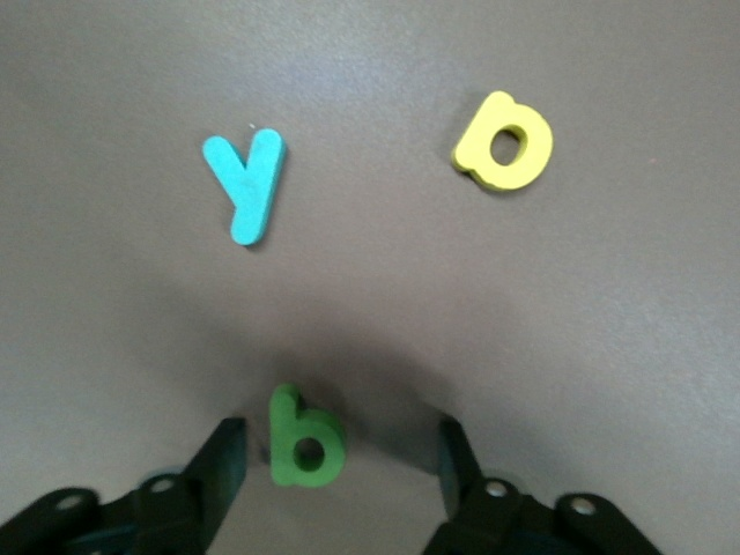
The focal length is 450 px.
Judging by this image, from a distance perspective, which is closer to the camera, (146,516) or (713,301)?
(146,516)

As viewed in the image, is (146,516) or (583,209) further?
(583,209)

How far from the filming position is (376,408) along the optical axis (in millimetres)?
150

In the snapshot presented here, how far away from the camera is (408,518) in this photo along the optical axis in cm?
15.5

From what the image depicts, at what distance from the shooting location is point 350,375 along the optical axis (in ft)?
0.488

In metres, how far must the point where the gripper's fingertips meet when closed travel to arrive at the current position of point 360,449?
0.014

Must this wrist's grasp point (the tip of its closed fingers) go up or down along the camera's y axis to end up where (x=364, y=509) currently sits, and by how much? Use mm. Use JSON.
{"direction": "down", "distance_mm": 20}

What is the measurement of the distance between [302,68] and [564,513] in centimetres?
13.9

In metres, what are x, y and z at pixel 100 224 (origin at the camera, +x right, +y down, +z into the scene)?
(-0.088, -0.018, 0.143)

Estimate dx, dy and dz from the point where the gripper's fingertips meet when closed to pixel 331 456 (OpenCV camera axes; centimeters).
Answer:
(-0.3, -0.3, -1.9)

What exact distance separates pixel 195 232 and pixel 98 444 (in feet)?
0.269

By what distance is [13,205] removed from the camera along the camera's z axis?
0.143 metres

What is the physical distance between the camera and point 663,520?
15.3cm

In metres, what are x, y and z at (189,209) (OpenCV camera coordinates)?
(-0.059, -0.022, 0.142)

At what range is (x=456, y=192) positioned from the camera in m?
0.140

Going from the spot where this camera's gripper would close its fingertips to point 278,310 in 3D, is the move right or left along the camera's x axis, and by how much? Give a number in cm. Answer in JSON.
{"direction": "left", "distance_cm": 2.0}

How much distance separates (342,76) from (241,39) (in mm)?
33

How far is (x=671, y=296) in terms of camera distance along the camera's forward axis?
143 millimetres

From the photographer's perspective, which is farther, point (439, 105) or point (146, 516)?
point (439, 105)

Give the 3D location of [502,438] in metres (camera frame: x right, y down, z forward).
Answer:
(0.044, 0.054, 0.151)

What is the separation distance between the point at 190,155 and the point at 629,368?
15.8cm

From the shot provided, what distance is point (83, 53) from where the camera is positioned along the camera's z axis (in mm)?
136

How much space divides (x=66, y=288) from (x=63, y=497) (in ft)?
0.224

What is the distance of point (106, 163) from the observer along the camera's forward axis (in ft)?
0.462
